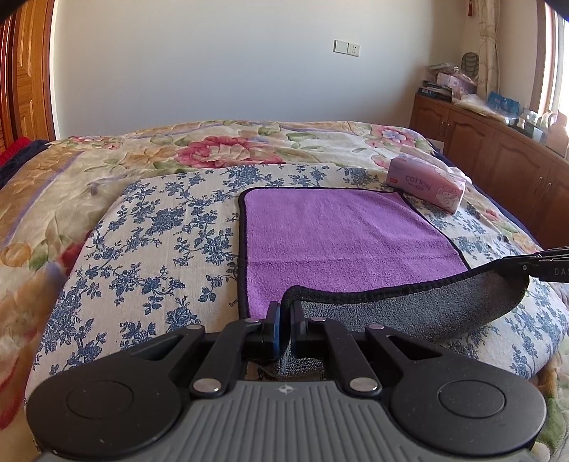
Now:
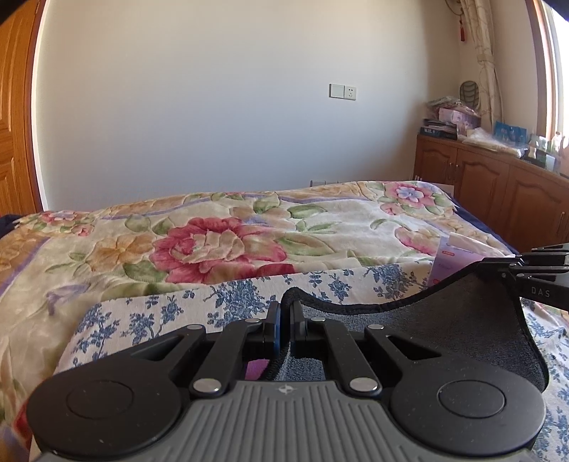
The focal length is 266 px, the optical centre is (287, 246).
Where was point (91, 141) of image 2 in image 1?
[108, 82]
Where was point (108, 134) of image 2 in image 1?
[126, 76]
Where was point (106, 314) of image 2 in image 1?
[145, 184]
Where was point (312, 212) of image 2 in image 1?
[305, 138]
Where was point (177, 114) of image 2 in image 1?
[192, 59]
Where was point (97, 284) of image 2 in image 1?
[133, 174]
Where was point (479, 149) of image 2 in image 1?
[469, 112]
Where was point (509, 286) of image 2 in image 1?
moved
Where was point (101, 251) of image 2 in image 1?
[133, 157]
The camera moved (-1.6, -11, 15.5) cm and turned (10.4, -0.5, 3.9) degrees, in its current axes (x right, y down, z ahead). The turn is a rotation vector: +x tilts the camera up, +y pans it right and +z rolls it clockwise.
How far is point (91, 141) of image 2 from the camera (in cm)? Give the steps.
Match in image 1: (108, 82)
Lens distortion: too large to triangulate
Depth ≈ 115.4 cm
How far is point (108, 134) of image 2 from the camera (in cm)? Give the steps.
Match in image 1: (126, 76)
Lens distortion: too large to triangulate
Depth ≈ 117.5 cm
